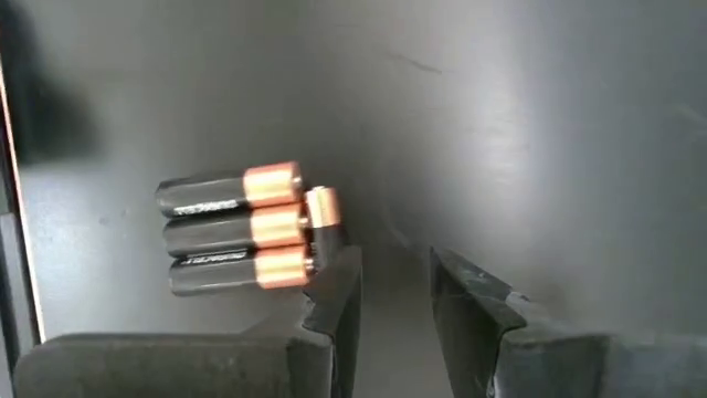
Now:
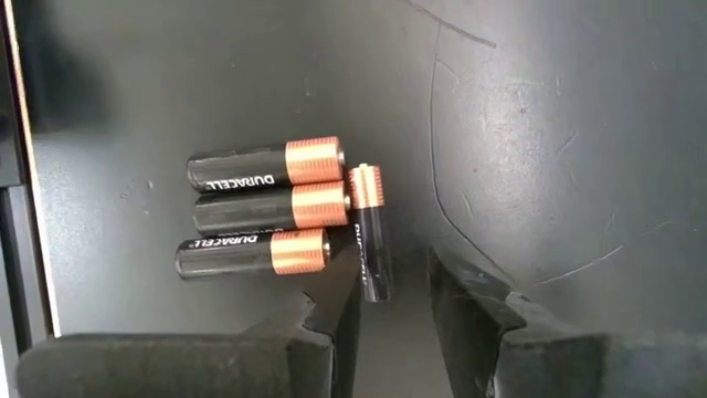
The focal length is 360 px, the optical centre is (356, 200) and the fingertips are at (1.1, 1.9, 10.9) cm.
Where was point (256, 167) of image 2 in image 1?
[219, 193]
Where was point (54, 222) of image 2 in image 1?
[40, 248]
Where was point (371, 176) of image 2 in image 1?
[325, 198]
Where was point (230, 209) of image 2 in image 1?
[197, 232]
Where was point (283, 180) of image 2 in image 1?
[244, 204]
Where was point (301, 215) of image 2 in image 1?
[261, 235]
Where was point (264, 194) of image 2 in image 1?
[228, 217]
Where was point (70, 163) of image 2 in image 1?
[54, 192]
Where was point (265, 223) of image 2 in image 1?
[232, 244]
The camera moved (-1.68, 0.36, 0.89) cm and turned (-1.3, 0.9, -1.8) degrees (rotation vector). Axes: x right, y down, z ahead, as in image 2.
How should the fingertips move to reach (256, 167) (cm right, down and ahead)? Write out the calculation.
Match in image 1: (219, 193)
Lens distortion: small
Without the rotation = (219, 193) rotated by (1.3, -0.9, 1.8) degrees = (213, 180)
Shift in x = 213 - 256 = -43 px
Pixels from centre = 213 - 356 = -143 px
Depth = (focal length * move right - pixels from centre * move ahead) / shift = (360 * (-1.68) - (-143) * 0.89) / (-43) = (-604.8 - (-127.27)) / (-43) = -477.53 / (-43) = 11.1 cm
Right of the camera = (x - centre x) * depth / focal length = (256 - 356) * 11.1 / 360 = -3.1 cm
Down from the camera = (y - centre y) * depth / focal length = (167 - 200) * 11.1 / 360 = -1.0 cm
Offset = (right, down, depth) - fingertips = (-3.1, -1.0, 11.1) - (1.1, 1.9, 10.9) = (-4.2, -2.9, 0.2) cm
Would the fingertips close on that exact spot? no
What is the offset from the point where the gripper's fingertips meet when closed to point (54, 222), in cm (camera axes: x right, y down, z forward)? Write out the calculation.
Match in image 1: (40, 248)
Lens distortion: small
Without the rotation = (40, 248) rotated by (1.3, -0.9, 1.8) degrees = (29, 230)
Shift in x = 29 - 54 = -25 px
Pixels from centre = 29 - 356 = -327 px
Depth = (focal length * move right - pixels from centre * move ahead) / shift = (360 * (-1.68) - (-327) * 0.89) / (-25) = (-604.8 - (-291.03)) / (-25) = -313.77 / (-25) = 12.6 cm
Right of the camera = (x - centre x) * depth / focal length = (54 - 356) * 12.6 / 360 = -10.6 cm
Down from the camera = (y - centre y) * depth / focal length = (222 - 200) * 12.6 / 360 = 0.8 cm
Offset = (right, down, depth) - fingertips = (-10.6, 0.8, 12.6) - (1.1, 1.9, 10.9) = (-11.7, -1.1, 1.7) cm
Would the fingertips close on that exact spot? no
